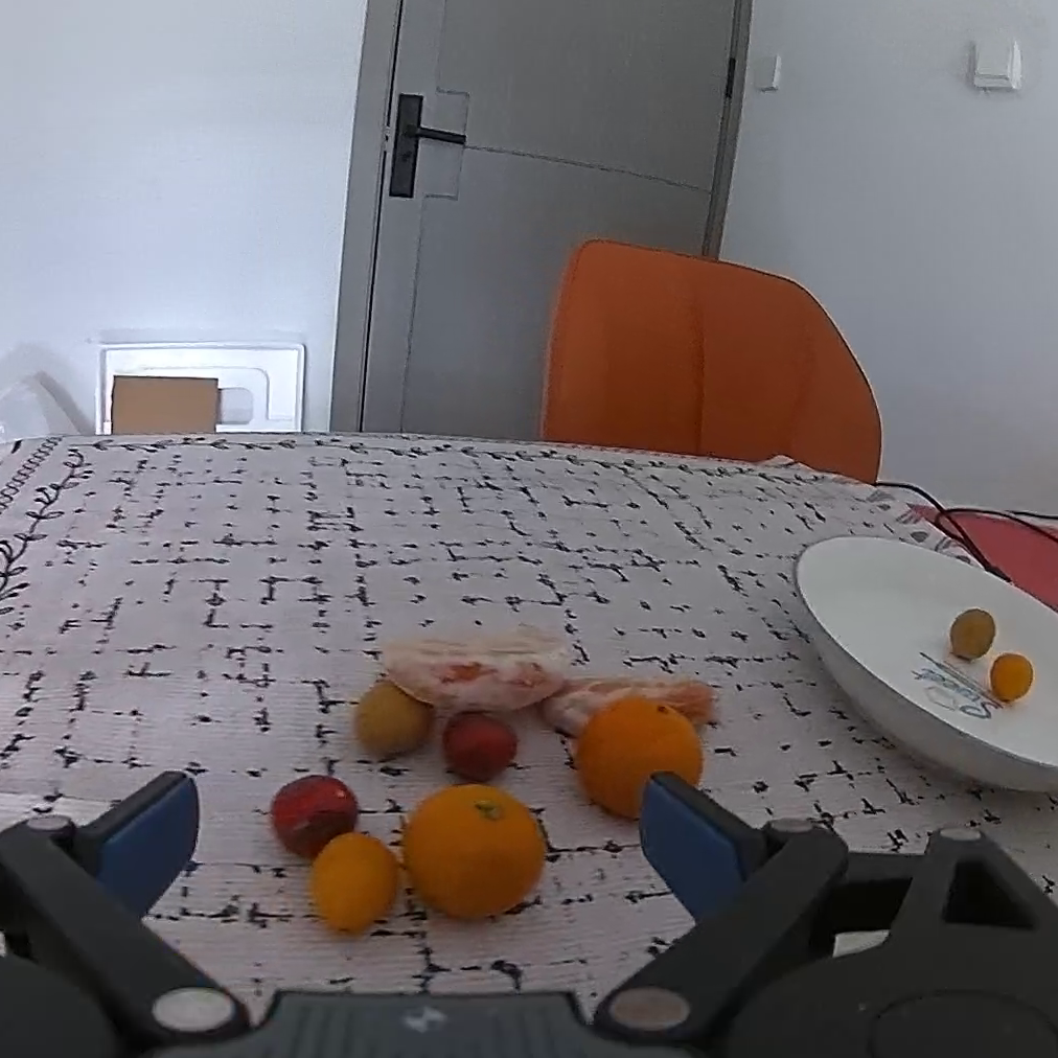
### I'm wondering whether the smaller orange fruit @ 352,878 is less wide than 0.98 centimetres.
No.

